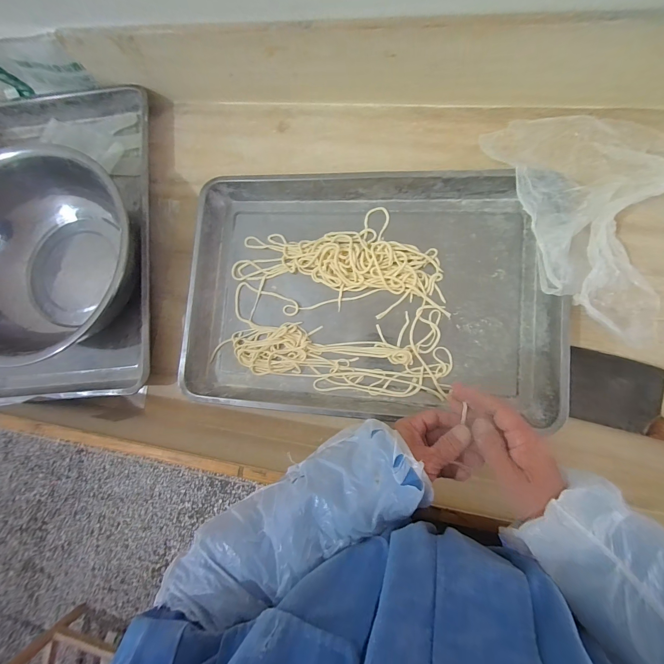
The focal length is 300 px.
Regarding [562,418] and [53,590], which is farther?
[53,590]

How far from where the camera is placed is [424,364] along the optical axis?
485 millimetres

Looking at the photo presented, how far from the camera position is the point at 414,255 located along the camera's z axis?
19.59 inches

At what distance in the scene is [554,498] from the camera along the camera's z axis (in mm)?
243

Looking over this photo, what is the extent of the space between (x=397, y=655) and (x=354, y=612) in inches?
1.79

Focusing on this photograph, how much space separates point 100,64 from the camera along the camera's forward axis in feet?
1.785

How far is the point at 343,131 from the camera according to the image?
0.541 m

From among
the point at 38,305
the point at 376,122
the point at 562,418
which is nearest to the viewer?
the point at 562,418

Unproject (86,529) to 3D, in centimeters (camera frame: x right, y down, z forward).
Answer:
(-108.3, 87.0, 131.2)

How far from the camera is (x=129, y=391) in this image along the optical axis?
504 mm

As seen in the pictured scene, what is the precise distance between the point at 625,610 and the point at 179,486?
4.921 ft

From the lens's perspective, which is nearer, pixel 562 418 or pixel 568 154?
pixel 562 418

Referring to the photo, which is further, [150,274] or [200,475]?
[200,475]

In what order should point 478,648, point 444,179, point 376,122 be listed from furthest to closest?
point 376,122
point 444,179
point 478,648

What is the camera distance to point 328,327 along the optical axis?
0.520 metres

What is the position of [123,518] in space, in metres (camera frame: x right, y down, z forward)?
(-0.921, 0.825, 1.315)

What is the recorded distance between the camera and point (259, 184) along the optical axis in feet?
1.706

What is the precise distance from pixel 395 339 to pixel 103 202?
0.610m

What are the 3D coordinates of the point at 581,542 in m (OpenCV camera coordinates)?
(0.186, 0.157, 0.221)

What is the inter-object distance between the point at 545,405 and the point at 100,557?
1790 millimetres

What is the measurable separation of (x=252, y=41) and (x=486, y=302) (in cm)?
56.4

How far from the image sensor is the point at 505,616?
0.197 meters

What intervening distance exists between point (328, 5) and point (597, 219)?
0.491m
